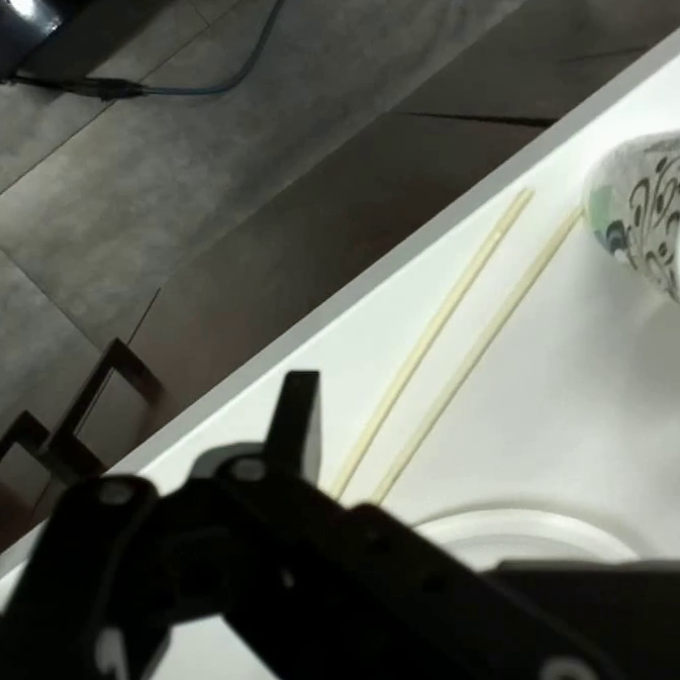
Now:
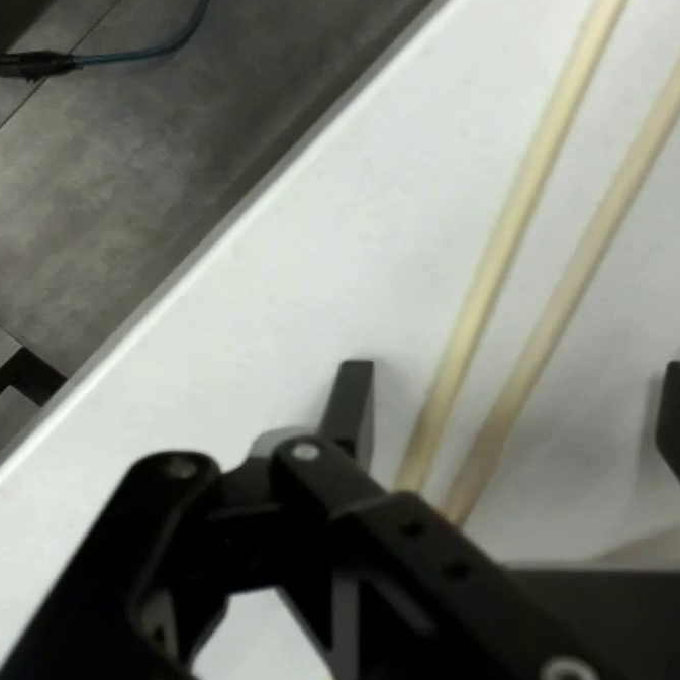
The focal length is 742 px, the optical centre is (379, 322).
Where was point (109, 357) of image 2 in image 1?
[249, 386]
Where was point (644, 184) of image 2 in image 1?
[492, 339]
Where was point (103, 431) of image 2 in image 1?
[241, 418]
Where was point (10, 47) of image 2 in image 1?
[91, 72]
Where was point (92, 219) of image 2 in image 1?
[138, 219]
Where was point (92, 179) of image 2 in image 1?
[143, 186]
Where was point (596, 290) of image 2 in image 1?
[467, 382]
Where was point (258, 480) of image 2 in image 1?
on the gripper
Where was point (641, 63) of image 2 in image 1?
[495, 289]
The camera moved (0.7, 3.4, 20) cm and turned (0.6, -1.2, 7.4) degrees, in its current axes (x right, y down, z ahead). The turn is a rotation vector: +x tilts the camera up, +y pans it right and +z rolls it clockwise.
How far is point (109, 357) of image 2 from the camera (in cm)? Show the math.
Same point in image 1: (249, 386)
Lens distortion: small
With the camera's turn undone = (249, 386) rotated by (-0.6, 1.2, -7.4) degrees = (275, 409)
Shift in x = 275 - 109 = 166 px
Pixels from centre = 275 - 379 = -104 px
Depth = (focal length * move right - pixels from centre * move ahead) / shift = (742 * 0.7 - (-104) * 20) / 166 = (519.4 - (-2080)) / 166 = 2599.4 / 166 = 15.7 cm
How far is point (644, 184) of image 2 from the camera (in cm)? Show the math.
Same point in image 1: (492, 339)
Lens distortion: small
With the camera's turn undone = (492, 339) rotated by (-0.6, 1.2, -7.4) degrees = (510, 331)
Shift in y = 331 - 184 = 147 px
Pixels from centre = 331 - 322 = 9 px
Depth = (focal length * move down - pixels from centre * move ahead) / shift = (742 * 3.4 - 9 * 20) / 147 = (2522.8 - 180) / 147 = 2342.8 / 147 = 15.9 cm
